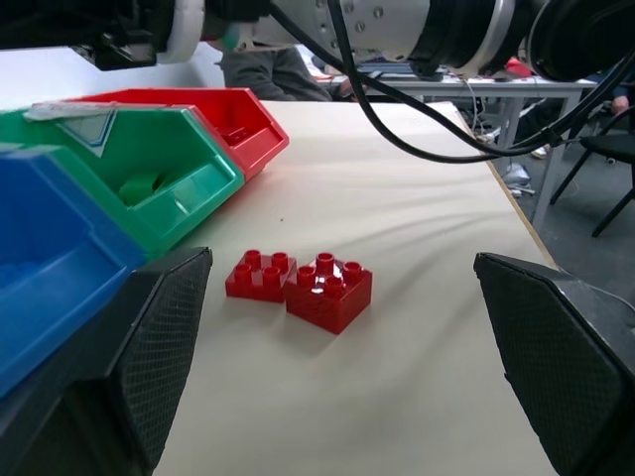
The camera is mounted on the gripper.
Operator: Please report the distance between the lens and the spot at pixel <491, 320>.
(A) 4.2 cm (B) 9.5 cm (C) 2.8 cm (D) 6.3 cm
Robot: (B) 9.5 cm
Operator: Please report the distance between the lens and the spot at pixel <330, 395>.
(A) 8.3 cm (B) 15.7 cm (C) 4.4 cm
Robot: (B) 15.7 cm
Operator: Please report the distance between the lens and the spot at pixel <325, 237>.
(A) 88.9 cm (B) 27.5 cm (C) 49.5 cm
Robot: (B) 27.5 cm
